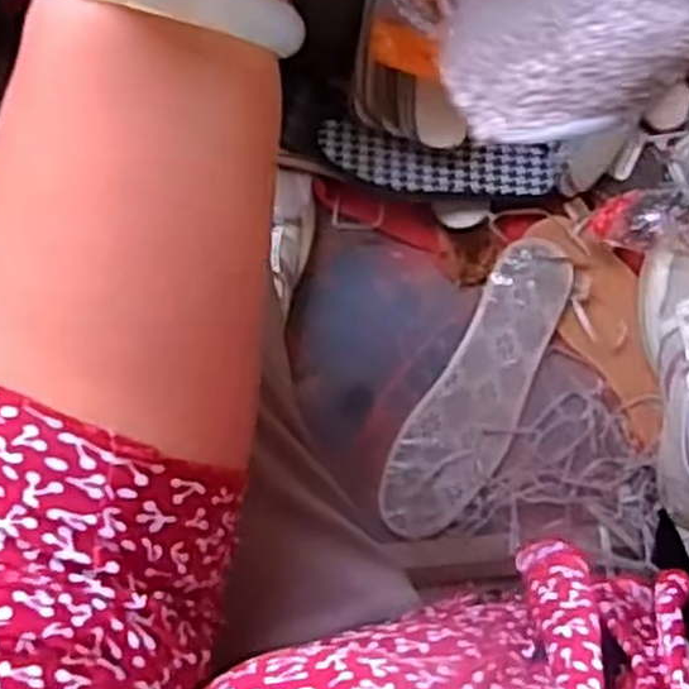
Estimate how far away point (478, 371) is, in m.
0.785
